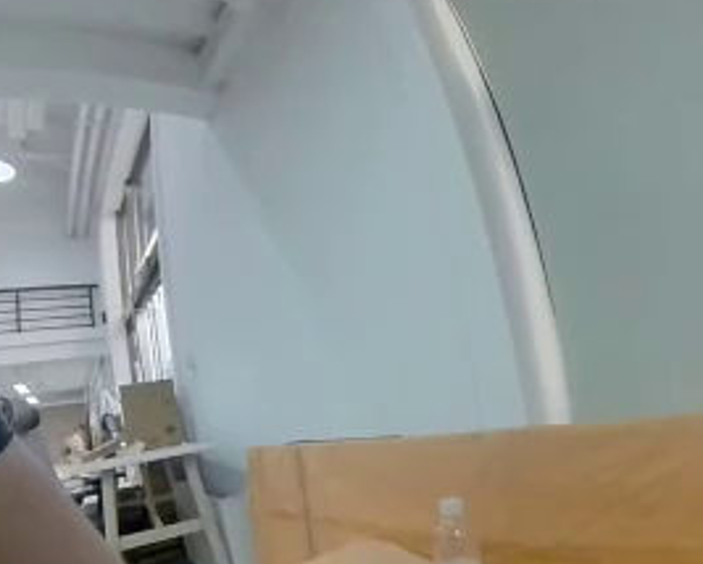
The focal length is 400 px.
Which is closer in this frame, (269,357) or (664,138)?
(664,138)

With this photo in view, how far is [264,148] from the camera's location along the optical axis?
5.509 feet

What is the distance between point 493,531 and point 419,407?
14.17 inches

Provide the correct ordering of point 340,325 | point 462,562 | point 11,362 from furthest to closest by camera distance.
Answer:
point 11,362
point 340,325
point 462,562

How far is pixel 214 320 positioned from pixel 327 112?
1228mm

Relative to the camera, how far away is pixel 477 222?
83.9cm

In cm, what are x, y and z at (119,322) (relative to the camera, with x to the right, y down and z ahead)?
(-389.3, 52.9, 616.7)

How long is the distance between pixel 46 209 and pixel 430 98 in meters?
8.498

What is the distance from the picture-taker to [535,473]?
0.631 m

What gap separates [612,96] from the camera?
2.672 ft

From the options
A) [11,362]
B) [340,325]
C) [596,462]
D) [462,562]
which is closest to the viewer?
[462,562]

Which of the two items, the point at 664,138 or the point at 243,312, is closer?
the point at 664,138

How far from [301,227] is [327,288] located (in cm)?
26.9

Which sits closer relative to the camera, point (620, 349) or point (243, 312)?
point (620, 349)

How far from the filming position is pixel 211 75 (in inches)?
77.99

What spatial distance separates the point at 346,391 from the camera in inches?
46.73

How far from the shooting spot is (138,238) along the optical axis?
18.555 ft

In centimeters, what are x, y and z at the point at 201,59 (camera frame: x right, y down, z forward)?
(-77.1, -121.5, 203.5)

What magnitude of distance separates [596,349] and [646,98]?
1.839 ft

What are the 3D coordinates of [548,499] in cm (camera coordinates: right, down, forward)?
(36.5, 37.3, 59.9)

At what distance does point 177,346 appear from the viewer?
2625 mm

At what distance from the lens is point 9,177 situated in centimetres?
590.6

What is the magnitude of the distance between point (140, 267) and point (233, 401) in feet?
13.021
